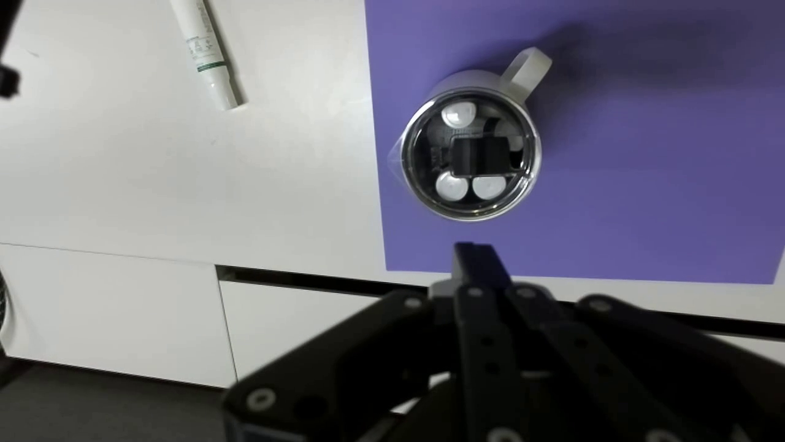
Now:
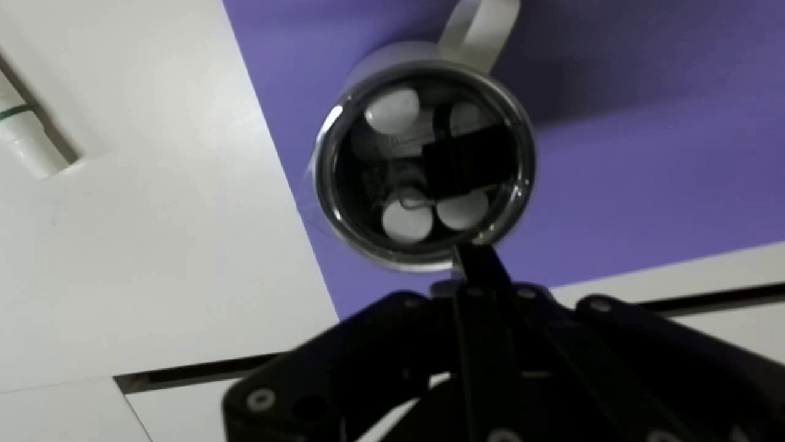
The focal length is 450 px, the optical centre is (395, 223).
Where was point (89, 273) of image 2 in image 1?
[225, 183]
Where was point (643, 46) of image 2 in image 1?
[652, 106]
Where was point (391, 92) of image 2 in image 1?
[460, 102]
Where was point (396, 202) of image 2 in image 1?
[448, 171]
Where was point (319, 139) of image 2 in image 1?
[411, 122]
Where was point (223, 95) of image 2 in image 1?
[349, 80]
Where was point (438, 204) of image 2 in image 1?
[473, 178]
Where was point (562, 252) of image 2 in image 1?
[564, 248]
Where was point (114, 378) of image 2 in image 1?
[215, 266]
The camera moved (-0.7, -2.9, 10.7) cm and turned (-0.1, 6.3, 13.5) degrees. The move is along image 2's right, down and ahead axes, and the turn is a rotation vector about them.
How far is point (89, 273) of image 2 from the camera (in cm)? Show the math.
Same point in image 1: (225, 183)
Lens distortion: small
Without the rotation = (225, 183) rotated by (0.1, -6.3, -13.5) degrees = (161, 229)
Parallax in x = 161 − 89 = 72 px
Pixels from centre = 161 − 395 = -234 px
Depth = (focal length × move right − pixels from centre × move ahead) / parallax = (450 × (-0.7) − (-234) × 10.7) / 72 = (-315 − (-2503.8)) / 72 = 2188.8 / 72 = 30.4 cm
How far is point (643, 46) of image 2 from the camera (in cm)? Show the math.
Same point in image 1: (652, 106)
Lens distortion: small
Without the rotation = (652, 106) rotated by (0.1, -6.3, -13.5) degrees = (559, 63)
Parallax in x = 559 − 643 = -84 px
Pixels from centre = 559 − 395 = 164 px
Depth = (focal length × move right − pixels from centre × move ahead) / parallax = (450 × (-0.7) − 164 × 10.7) / (-84) = (-315 − 1754.8) / (-84) = -2069.8 / (-84) = 24.6 cm
